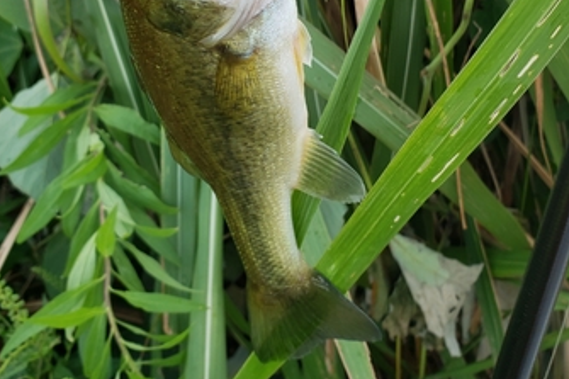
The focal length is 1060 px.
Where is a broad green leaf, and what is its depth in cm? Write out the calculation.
Location: (17, 143)
Edges: (14, 97), (34, 197)
Apparent span = √((34 - 14)² + (197 - 97)²) = 102 px
True span ≈ 4.3 cm
Depth = focal length × true span / apparent span = 1060 × 4.3 / 102 = 44.7 cm
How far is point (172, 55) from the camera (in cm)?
29.6
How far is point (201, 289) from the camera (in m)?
0.421
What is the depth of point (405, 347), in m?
0.475
